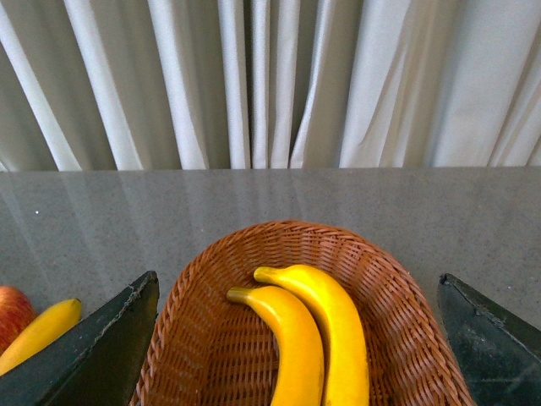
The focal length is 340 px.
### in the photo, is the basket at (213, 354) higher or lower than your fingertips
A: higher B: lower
B

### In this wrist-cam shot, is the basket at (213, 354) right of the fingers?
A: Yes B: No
B

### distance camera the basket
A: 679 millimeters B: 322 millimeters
B

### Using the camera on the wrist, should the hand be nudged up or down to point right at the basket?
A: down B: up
A

